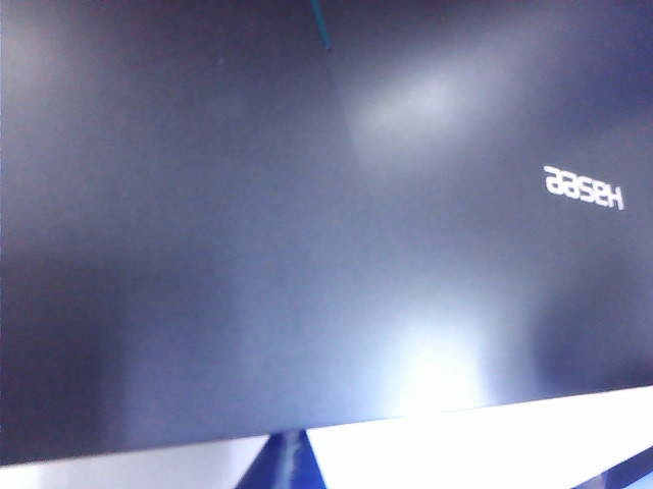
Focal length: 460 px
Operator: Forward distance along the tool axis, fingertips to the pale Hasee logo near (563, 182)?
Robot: 3.5 inches
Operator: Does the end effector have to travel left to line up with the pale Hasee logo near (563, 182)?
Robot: nope
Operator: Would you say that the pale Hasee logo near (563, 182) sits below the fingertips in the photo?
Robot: nope
